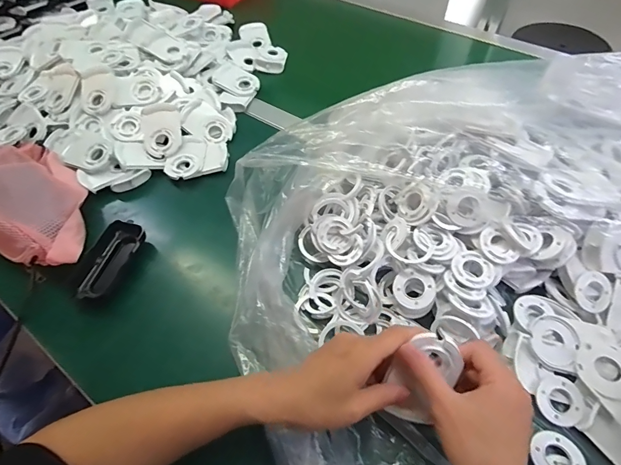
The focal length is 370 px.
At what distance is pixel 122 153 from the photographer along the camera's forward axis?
55.0cm

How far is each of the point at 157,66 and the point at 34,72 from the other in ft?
0.801

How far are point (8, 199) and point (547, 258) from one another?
25.26 inches

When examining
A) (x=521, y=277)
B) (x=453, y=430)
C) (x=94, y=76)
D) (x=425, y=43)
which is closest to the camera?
(x=453, y=430)

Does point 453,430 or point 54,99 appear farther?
point 54,99

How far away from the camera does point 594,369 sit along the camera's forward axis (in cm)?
35.9

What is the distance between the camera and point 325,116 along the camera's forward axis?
1.531ft

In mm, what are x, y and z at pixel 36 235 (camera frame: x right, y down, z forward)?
(-317, 4, 428)

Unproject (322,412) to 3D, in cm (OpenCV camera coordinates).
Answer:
(1.0, 14.1, 29.0)

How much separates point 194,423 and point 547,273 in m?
0.406

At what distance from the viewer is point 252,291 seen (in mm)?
406

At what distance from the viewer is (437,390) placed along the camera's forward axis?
294 mm

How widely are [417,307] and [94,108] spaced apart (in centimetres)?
58.6

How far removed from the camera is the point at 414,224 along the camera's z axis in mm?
423

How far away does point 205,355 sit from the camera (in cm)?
40.4

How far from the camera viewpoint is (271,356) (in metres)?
0.383

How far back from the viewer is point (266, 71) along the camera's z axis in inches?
28.27

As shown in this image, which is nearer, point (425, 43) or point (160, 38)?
point (160, 38)

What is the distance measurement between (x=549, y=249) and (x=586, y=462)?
0.201 m

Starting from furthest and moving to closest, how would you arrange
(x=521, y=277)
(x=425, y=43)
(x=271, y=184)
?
1. (x=425, y=43)
2. (x=271, y=184)
3. (x=521, y=277)

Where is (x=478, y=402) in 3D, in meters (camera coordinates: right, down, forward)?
(0.129, 0.130, 0.283)

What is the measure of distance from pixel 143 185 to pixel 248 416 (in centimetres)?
39.8

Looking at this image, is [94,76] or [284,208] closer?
[284,208]
